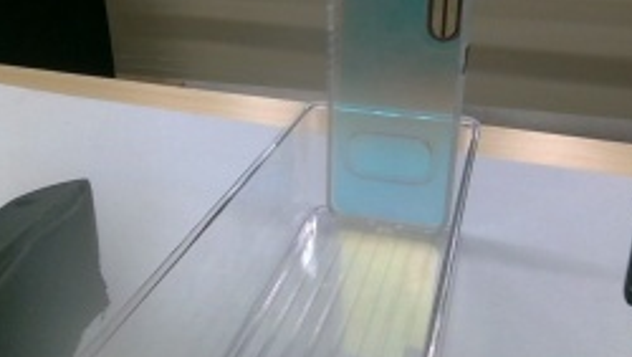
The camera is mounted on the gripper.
please estimate depth for pixel (x=420, y=36)
Answer in millimetres. -> 283
I'd like the distance from the camera to pixel (x=249, y=36). Answer in millimetres. -> 1626
Is pixel (x=13, y=256) at a shallower depth than pixel (x=519, y=175)? -> Yes
At what distance from the camera does pixel (x=140, y=310) appear? Answer in millimetres. -> 183
dist pixel (x=249, y=36) to pixel (x=140, y=310)? Answer in millimetres. -> 1523
